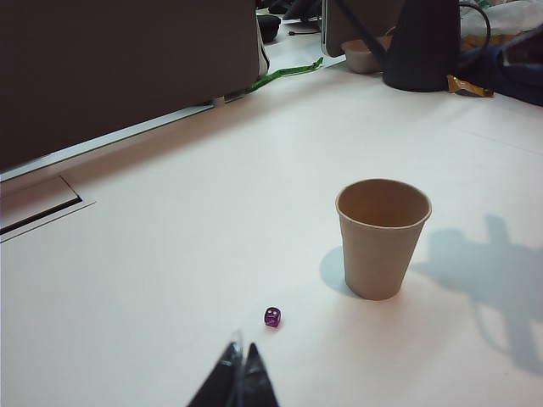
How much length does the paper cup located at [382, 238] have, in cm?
10.8 cm or so.
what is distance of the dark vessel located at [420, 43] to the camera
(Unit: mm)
It's about 733 mm away.
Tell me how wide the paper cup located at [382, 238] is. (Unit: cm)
Best guess: 6.5 cm.
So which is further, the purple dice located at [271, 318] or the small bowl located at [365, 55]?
The small bowl is more distant.
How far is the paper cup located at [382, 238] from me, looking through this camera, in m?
0.297 m.
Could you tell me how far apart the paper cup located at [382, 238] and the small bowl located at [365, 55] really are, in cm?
Around 66.2 cm.
